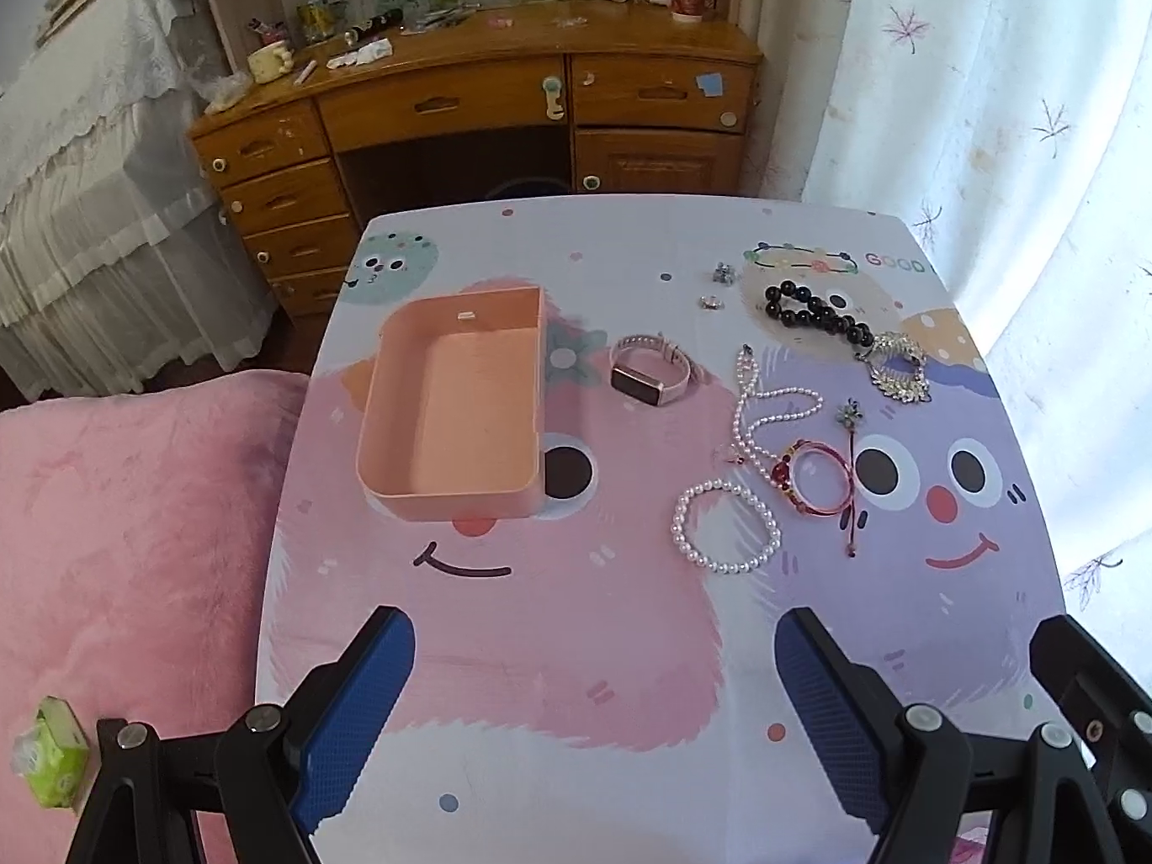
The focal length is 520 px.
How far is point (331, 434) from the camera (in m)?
0.401
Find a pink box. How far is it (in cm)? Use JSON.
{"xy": [453, 406], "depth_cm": 40.9}
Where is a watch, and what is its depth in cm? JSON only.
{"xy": [650, 371], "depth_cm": 42.3}
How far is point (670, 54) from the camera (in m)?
0.705
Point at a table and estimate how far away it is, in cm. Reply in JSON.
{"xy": [611, 691], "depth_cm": 31.0}
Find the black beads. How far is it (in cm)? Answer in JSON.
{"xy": [816, 312], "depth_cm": 43.2}
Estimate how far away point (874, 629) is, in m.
0.320
